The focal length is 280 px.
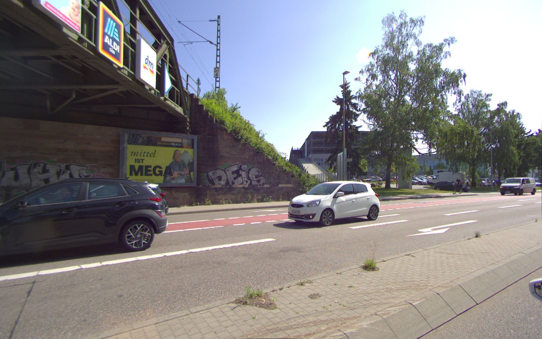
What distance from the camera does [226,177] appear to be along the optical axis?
17.5 meters

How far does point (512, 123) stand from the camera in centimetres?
4461

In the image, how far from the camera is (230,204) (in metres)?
15.9

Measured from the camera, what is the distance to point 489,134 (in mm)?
41988

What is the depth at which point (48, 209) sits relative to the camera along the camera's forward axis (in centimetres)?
518

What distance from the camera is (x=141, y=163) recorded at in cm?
1453

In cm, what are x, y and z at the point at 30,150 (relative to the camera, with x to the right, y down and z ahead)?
(-1071, -91, 1226)

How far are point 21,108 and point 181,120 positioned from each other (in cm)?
744

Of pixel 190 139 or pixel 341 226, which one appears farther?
pixel 190 139

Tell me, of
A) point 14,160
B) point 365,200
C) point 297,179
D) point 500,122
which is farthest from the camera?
point 500,122

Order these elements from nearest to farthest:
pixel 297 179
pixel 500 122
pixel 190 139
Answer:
pixel 190 139 < pixel 297 179 < pixel 500 122

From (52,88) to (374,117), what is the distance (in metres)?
36.4

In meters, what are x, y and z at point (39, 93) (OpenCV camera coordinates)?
(-11.46, -3.69, 13.66)

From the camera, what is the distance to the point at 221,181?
1732 cm

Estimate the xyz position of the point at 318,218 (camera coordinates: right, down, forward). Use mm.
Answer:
(1507, 1484, 9175)

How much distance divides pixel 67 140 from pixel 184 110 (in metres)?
5.83

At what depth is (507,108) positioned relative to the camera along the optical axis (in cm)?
4342

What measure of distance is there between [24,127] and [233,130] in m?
10.1

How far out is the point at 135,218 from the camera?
6.10m

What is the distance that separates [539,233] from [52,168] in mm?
17459

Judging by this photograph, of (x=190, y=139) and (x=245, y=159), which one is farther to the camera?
(x=245, y=159)

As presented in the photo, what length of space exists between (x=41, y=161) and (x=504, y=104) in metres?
54.7

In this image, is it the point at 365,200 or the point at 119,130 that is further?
the point at 119,130
